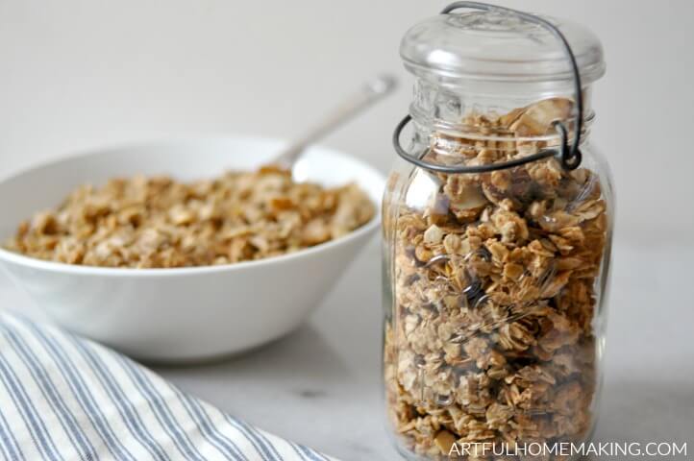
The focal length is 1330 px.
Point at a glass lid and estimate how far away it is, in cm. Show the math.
Position in the image: (498, 50)
Edge pixels: (400, 46), (602, 54)
Size in the image = √((602 - 400)² + (54 - 46)²) = 202 px
Real size ≈ 7.6 cm
Depth = focal length · real size / size in the image = 1330 · 7.6 / 202 = 50.0 cm
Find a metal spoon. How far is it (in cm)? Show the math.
Position in the image: (337, 117)
Edge pixels: (274, 164), (394, 77)
Size in the image = √((394 - 274)² + (164 - 77)²) = 148 px
Real size ≈ 8.4 cm
Depth = focal length · real size / size in the image = 1330 · 8.4 / 148 = 75.5 cm
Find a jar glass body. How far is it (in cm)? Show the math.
Position in the image: (492, 280)
Edge pixels: (489, 456), (498, 99)
Size in the image = √((498 - 489)² + (456 - 99)²) = 357 px
Real size ≈ 14.1 cm
Depth = focal length · real size / size in the image = 1330 · 14.1 / 357 = 52.5 cm
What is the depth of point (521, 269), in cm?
50.7
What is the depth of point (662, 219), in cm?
80.1
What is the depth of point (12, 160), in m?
0.842
